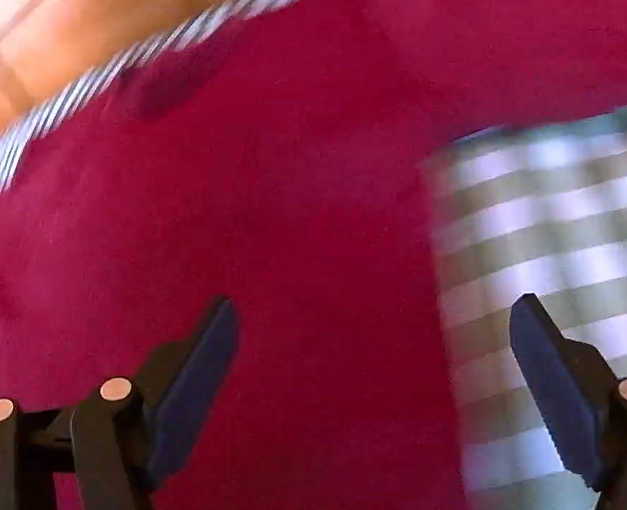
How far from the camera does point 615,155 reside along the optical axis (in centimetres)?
15.3

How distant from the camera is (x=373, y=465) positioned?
13.3 cm

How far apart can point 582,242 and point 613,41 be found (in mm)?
114

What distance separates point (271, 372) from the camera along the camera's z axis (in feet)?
0.543

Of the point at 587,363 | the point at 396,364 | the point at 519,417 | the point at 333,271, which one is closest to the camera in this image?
the point at 587,363

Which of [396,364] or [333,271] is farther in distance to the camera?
[333,271]

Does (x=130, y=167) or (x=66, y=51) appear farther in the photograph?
(x=66, y=51)

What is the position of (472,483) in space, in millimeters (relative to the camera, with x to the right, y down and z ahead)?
(46, 73, 118)

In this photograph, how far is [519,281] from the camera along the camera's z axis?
14.7 cm

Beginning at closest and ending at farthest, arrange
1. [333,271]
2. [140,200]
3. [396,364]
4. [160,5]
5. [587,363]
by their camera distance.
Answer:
1. [587,363]
2. [396,364]
3. [333,271]
4. [140,200]
5. [160,5]

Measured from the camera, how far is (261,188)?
0.717 feet

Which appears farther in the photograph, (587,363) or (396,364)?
(396,364)

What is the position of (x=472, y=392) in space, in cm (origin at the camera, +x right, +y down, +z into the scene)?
(5.0, 4.6, 13.3)

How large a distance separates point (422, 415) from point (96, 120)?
13.72 inches

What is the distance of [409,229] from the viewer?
17.7 cm

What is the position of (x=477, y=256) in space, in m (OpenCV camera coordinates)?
(0.061, 0.002, 0.160)

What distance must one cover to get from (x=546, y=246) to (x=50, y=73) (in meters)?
0.730

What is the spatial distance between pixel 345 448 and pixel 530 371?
0.239 ft

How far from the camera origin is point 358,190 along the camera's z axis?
0.642 ft

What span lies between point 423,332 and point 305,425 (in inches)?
2.11

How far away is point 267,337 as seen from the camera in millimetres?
174

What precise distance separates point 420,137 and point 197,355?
0.146 metres

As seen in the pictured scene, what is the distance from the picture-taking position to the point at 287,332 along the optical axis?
0.172 metres
